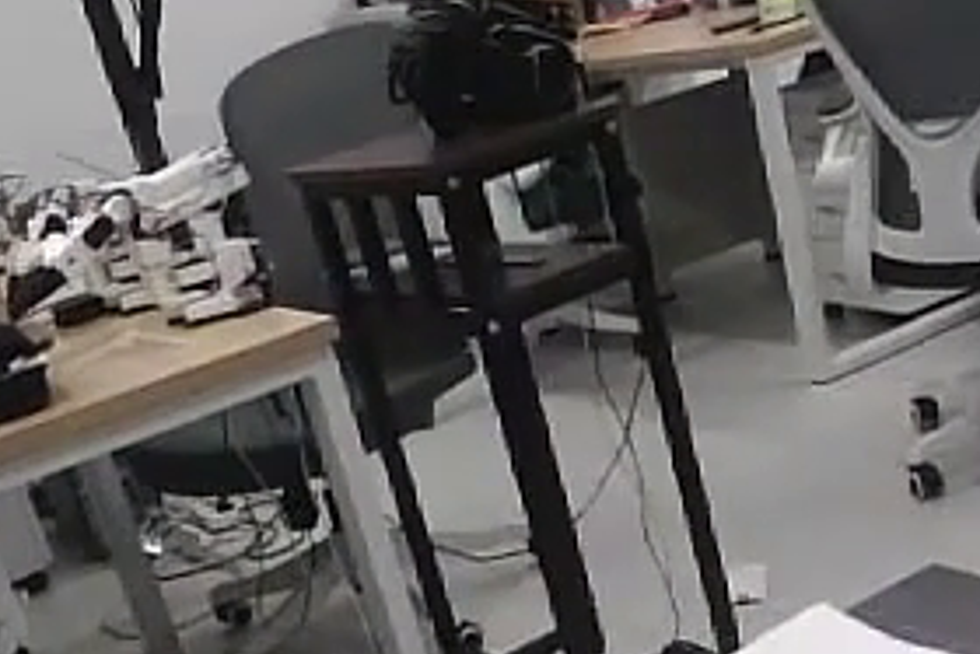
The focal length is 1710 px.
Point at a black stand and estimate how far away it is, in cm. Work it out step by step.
Location: (491, 299)
Edge pixels: (453, 141), (601, 648)
Size in the image = √((601 − 453)² + (648 − 141)²) = 528 px
Physical size ≈ 70.1 cm
Distance = focal length × physical size / size in the image = 1710 × 70.1 / 528 = 227.0 cm
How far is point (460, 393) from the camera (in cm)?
297.7
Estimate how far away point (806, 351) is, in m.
3.828
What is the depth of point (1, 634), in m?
3.280
